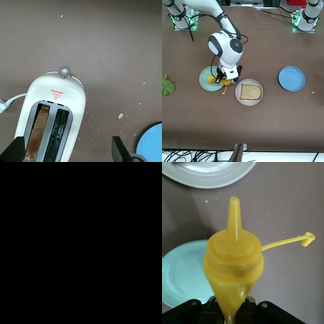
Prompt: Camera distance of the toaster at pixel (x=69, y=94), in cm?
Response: 29.9 cm.

